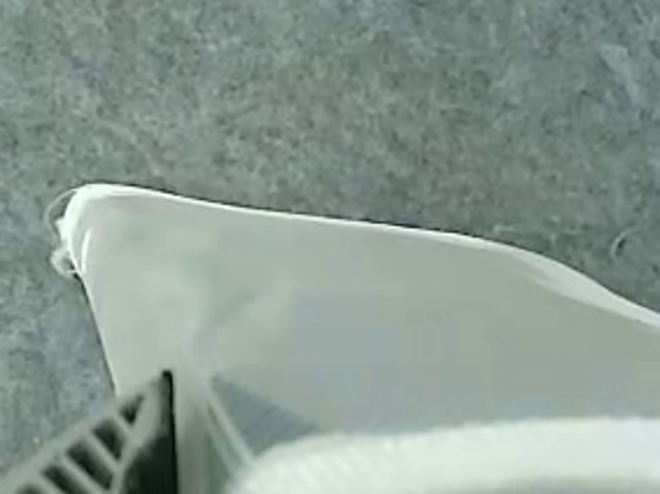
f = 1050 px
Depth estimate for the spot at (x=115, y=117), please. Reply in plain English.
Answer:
The spot at (x=115, y=117) sits 307 mm from the camera.
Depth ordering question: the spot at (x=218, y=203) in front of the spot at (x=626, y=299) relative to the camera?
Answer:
Yes
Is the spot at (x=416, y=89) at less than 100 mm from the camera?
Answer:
No
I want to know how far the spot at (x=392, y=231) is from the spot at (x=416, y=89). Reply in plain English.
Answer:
The spot at (x=392, y=231) and the spot at (x=416, y=89) are 50 mm apart.
